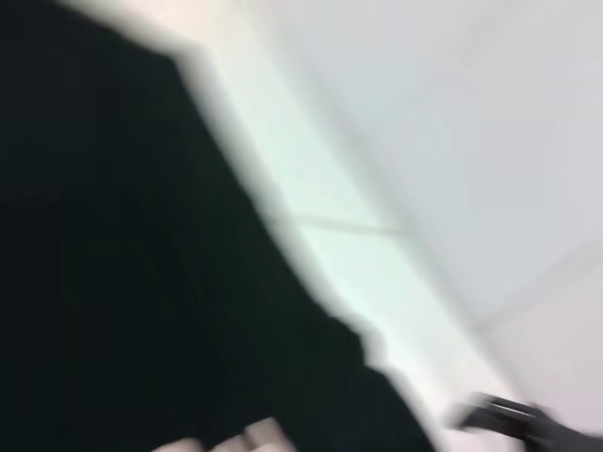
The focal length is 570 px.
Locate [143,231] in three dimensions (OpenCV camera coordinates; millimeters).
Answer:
(-119, 1, 452)

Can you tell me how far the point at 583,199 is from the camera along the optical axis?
2.532ft

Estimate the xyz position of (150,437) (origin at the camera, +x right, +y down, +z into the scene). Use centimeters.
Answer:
(-7.9, 11.4, 31.7)

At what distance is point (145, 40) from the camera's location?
0.73 m

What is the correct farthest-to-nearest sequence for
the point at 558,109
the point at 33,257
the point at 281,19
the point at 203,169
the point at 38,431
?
the point at 281,19 → the point at 558,109 → the point at 203,169 → the point at 33,257 → the point at 38,431

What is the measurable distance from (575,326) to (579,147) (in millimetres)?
240

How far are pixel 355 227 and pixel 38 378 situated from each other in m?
0.60

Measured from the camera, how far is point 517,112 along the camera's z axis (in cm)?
81.1

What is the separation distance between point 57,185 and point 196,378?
0.17 meters

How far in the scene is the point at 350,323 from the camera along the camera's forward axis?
60.4 centimetres

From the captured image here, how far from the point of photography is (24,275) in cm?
33.5

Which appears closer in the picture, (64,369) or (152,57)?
(64,369)

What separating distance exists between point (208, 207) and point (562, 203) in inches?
19.69

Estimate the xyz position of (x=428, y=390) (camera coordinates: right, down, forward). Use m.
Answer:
(0.145, 0.176, 0.629)

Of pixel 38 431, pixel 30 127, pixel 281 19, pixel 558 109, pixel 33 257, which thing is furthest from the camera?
pixel 281 19

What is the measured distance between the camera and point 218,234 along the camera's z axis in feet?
1.75

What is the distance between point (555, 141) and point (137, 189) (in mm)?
579

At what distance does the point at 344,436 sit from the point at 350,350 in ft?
0.39

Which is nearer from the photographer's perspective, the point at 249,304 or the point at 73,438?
the point at 73,438

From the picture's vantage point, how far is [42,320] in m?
0.32

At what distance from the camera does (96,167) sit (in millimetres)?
466

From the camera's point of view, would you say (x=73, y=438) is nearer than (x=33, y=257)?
Yes

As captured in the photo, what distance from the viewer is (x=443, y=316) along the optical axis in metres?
0.85
